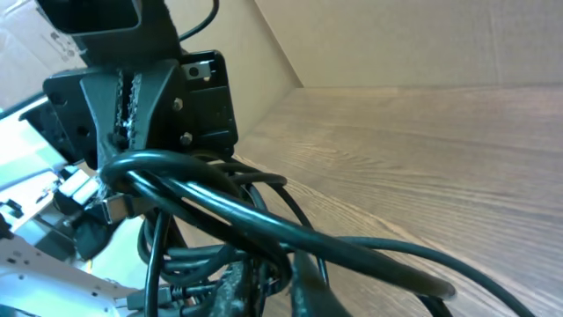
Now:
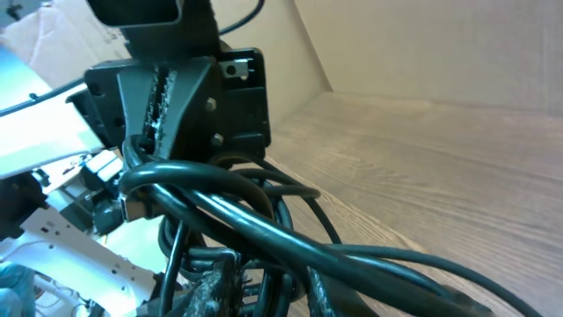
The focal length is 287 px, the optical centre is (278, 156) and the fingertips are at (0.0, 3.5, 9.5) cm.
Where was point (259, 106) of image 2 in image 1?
[224, 105]
